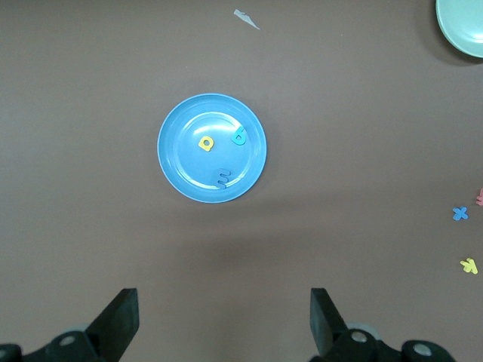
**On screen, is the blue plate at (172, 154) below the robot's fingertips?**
no

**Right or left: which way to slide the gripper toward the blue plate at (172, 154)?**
left

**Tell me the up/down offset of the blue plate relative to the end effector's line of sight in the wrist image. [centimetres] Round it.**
up 8 cm

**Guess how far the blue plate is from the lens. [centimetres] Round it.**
54 cm

